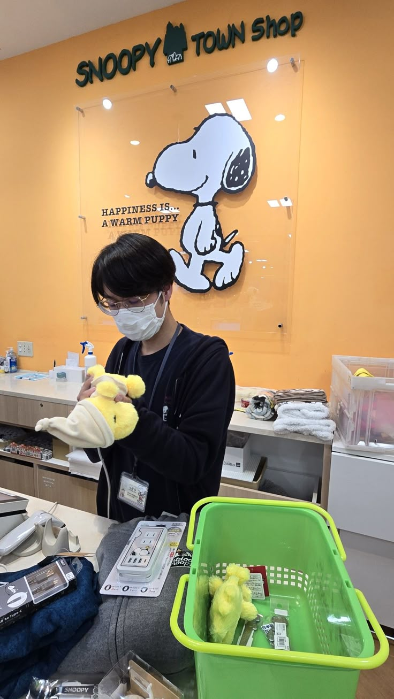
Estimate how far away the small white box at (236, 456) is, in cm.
179.2
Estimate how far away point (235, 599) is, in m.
0.560
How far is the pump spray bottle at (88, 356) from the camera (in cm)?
233.4
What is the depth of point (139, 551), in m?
0.710
